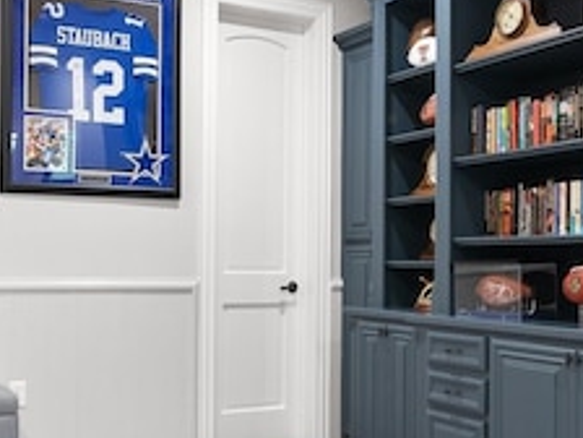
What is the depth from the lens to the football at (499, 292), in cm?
384.4
